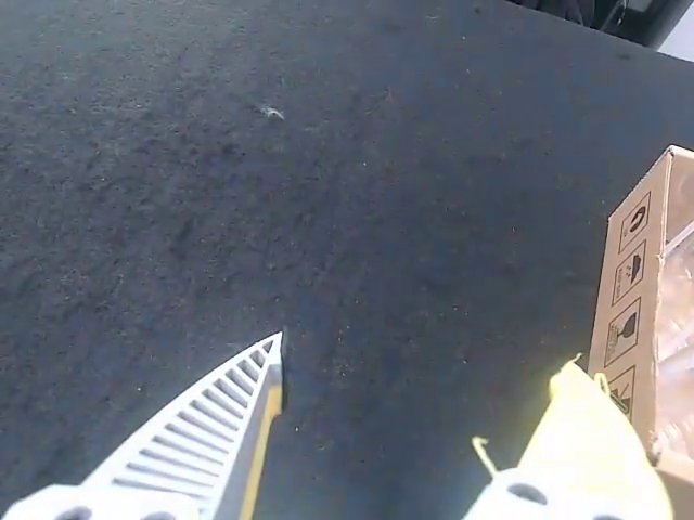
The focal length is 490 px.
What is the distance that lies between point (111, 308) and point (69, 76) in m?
0.151

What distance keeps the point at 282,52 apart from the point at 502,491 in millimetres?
292

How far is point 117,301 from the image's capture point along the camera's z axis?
0.676ft

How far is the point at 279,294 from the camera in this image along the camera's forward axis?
218 millimetres

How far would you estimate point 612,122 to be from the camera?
1.025 feet

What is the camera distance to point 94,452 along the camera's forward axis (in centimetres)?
17.5

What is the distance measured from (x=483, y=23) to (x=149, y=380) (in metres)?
0.324

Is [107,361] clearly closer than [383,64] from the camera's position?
Yes

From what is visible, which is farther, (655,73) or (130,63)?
(655,73)

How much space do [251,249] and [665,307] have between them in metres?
0.199

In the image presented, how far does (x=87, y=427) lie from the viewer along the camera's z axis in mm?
179

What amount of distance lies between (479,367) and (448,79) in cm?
19.2

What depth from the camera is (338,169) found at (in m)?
0.263

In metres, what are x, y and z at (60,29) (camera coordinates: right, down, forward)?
(-0.164, -0.134, 0.296)

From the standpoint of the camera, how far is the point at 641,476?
0.081 metres

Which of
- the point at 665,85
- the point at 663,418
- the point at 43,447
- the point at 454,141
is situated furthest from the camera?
the point at 665,85

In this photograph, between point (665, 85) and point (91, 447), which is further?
point (665, 85)

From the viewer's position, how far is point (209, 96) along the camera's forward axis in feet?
0.920

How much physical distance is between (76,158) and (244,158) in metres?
0.082

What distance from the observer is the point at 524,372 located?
21.2 cm

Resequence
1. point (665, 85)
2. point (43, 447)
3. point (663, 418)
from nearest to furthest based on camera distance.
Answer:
1. point (43, 447)
2. point (663, 418)
3. point (665, 85)

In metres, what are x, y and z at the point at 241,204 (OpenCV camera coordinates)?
(-0.045, -0.024, 0.242)

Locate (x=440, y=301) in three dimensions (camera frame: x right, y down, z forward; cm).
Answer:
(4.9, 2.2, 22.6)
